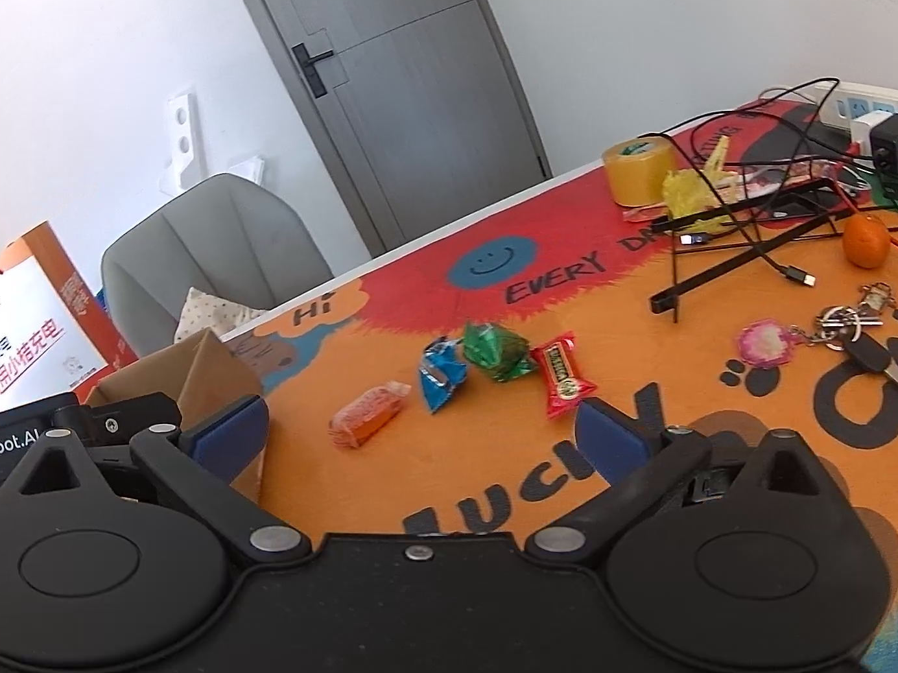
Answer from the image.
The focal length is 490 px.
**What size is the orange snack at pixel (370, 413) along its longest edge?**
6.7 centimetres.

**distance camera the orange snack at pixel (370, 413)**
33.7 centimetres.

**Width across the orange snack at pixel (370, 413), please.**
2.8 centimetres.

